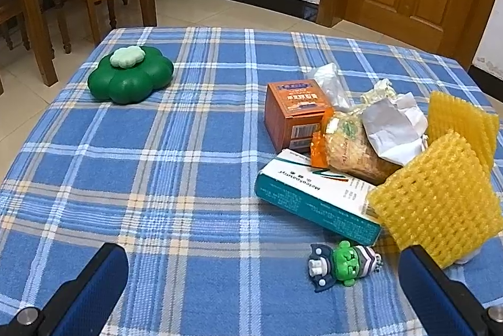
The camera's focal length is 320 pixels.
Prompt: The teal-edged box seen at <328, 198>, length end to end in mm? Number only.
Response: 84

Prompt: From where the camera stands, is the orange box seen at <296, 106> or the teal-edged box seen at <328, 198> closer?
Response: teal-edged box

